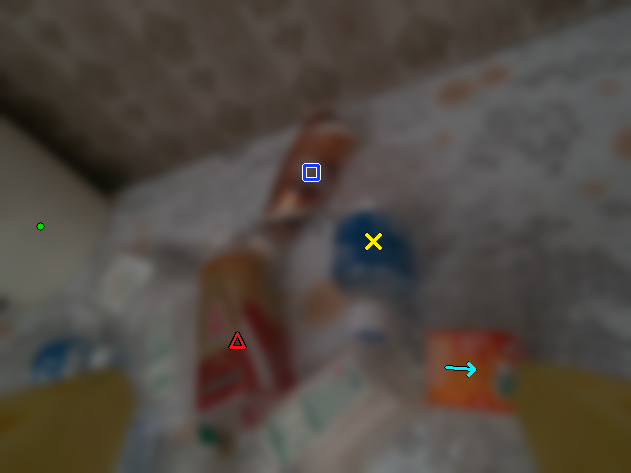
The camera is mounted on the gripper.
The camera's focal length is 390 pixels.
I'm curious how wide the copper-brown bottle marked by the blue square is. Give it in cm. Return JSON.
{"estimate_cm": 5.2}

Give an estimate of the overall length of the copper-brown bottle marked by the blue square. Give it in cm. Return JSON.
{"estimate_cm": 15.9}

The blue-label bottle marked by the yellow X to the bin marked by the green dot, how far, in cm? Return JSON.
{"estimate_cm": 47.0}

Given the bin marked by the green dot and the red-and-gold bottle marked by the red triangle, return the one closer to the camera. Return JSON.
{"estimate": "red-and-gold bottle"}

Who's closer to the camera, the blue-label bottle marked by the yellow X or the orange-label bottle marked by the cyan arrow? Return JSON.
{"estimate": "orange-label bottle"}

